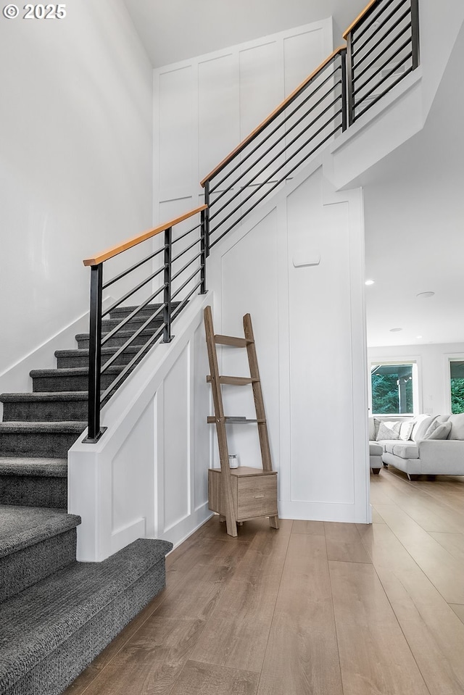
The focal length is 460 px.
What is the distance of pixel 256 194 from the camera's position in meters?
4.43

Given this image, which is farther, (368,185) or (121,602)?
(368,185)

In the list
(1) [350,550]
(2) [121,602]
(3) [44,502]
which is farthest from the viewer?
(1) [350,550]

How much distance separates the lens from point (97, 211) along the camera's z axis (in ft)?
12.6

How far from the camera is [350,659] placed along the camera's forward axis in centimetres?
143

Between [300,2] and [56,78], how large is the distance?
257cm

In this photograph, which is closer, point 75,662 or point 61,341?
point 75,662

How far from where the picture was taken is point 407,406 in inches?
395

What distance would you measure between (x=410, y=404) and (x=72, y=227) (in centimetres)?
857

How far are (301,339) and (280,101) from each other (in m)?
2.64

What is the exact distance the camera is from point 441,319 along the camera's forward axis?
7555 mm

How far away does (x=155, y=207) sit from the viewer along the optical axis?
486cm

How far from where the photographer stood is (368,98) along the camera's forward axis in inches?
199

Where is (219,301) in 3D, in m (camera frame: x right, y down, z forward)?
(-0.10, -0.36, 3.61)

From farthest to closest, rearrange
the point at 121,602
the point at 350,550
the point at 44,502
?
the point at 350,550
the point at 44,502
the point at 121,602

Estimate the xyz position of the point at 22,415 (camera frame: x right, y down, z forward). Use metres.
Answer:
(-1.17, 0.38, 2.56)

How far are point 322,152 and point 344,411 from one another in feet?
6.30

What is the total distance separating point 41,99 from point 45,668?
332cm

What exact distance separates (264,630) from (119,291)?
10.4 ft

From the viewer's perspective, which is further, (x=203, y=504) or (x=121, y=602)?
(x=203, y=504)

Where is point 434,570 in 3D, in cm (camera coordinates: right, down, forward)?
(99, 109, 224)

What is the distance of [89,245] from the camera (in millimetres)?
3686

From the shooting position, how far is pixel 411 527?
3.11 metres
